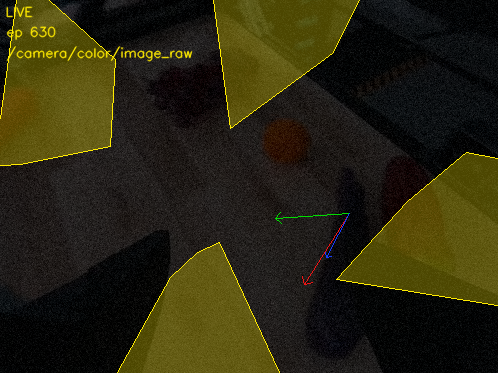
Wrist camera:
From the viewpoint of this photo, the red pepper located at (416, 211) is 25.1 centimetres away.
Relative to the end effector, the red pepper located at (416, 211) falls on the right.
